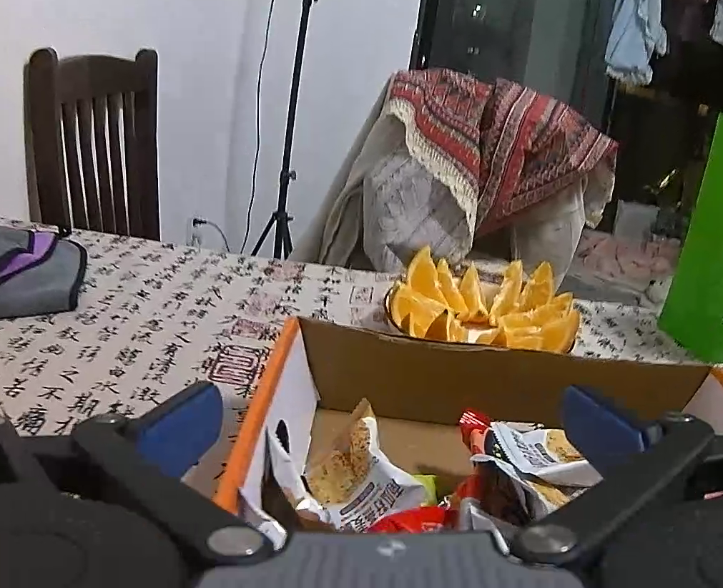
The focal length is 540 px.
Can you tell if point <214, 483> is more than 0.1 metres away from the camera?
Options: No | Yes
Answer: Yes
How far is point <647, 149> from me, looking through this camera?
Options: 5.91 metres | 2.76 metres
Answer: 2.76 metres
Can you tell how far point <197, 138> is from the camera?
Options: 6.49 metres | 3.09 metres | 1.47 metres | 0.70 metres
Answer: 1.47 metres
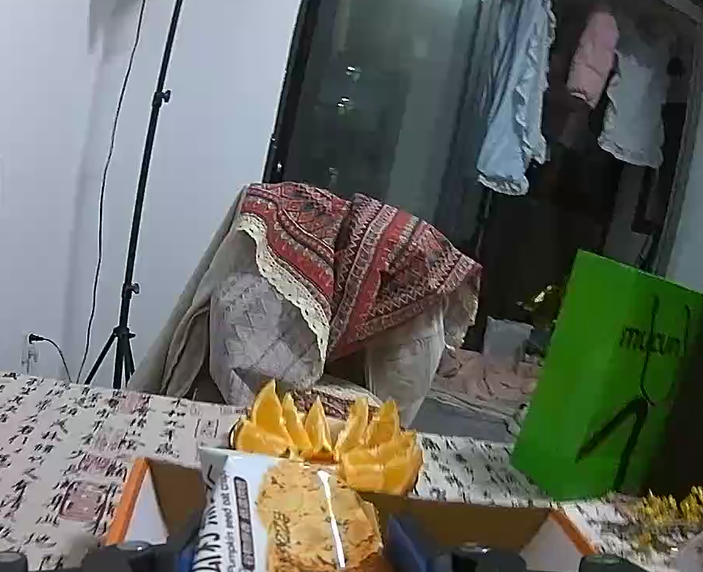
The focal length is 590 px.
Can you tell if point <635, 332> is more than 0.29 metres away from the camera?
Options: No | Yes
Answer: Yes
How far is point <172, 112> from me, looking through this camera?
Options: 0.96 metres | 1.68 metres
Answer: 1.68 metres
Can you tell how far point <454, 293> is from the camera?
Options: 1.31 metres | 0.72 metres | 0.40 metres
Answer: 1.31 metres
